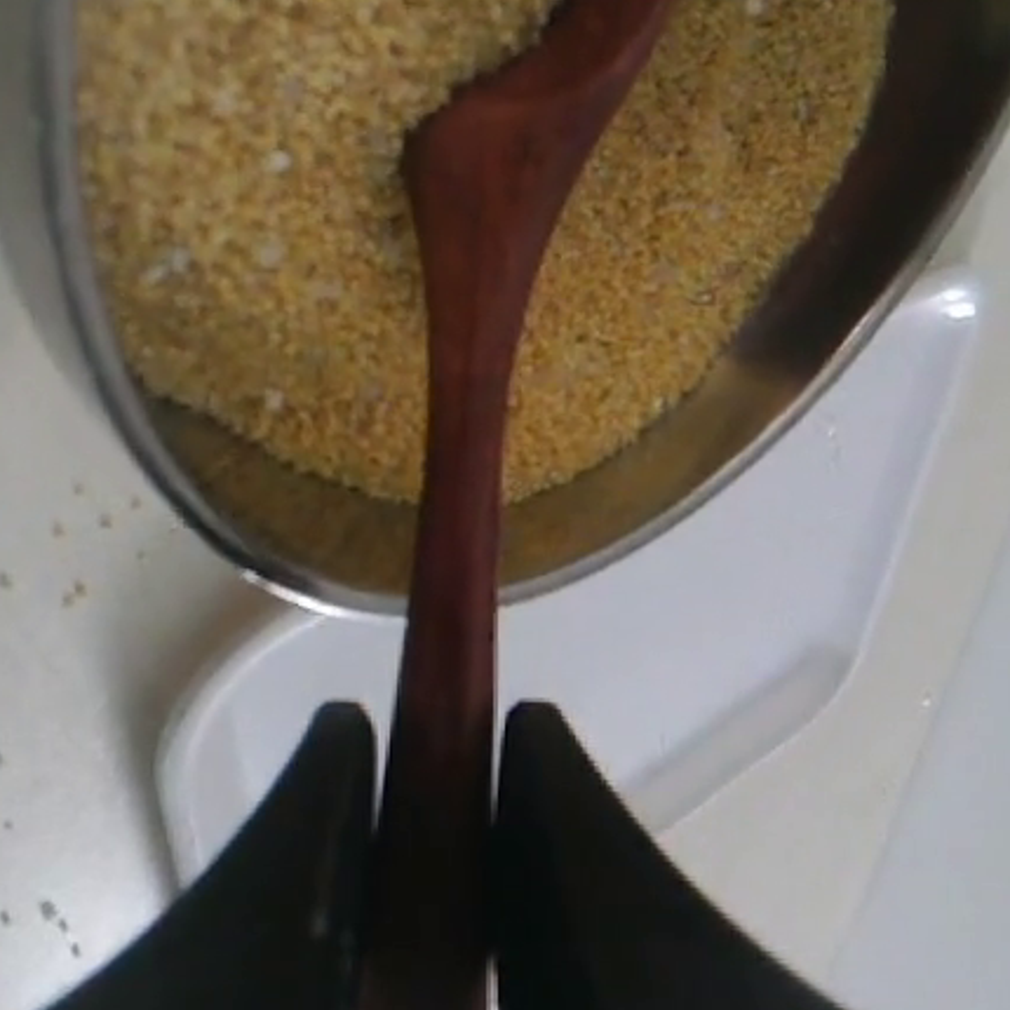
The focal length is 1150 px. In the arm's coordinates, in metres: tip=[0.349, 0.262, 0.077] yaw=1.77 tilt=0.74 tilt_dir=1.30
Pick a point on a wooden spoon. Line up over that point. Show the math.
Wooden spoon: at (492, 165)
Where the gripper would land: (70, 405)
Error right in the image ≈ 0.027 m
Error up in the image ≈ 0.052 m
Image right, in the arm's axes = (cos(yaw), sin(yaw)) = (cos(1.77), sin(1.77)) = (-0.198, 0.980)
Image up, in the arm's axes = (-sin(yaw), cos(yaw)) = (-0.980, -0.198)
Move = error right * image right + error up * image up = 0.027 * (-0.198, 0.980) + 0.052 * (-0.980, -0.198) = (-0.056, 0.016) m
Goal = tip + move = (0.349, 0.262) + (-0.056, 0.016) = (0.293, 0.278) m
Distance to move = sqrt((-0.056)^2 + 0.016^2) = 0.058 m
Already lined up (within 0.02 m)? 0.058 >= 0.02, so no
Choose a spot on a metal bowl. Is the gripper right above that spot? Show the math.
Metal bowl: at (325, 546)
Where the gripper would land: (70, 405)
Error right in the image ≈ 0.003 m
Error up in the image ≈ 0.015 m, after correcting for the viewing angle (in raw pixels, the point is below the landing spot)
Image right, in the arm's axes = (cos(yaw), sin(yaw)) = (cos(1.77), sin(1.77)) = (-0.198, 0.980)
Image up, in the arm's axes = (-sin(yaw), cos(yaw)) = (-0.980, -0.198)
Move = error right * image right + error up * image up = 0.003 * (-0.198, 0.980) + 0.015 * (-0.980, -0.198) = (-0.015, 0.000) m
Goal = tip + move = (0.349, 0.262) + (-0.015, 0.000) = (0.334, 0.262) m
Distance to move = sqrt((-0.015)^2 + 0.000^2) = 0.015 m
Lined up (within 0.02 m)? 0.015 < 0.02, so yes
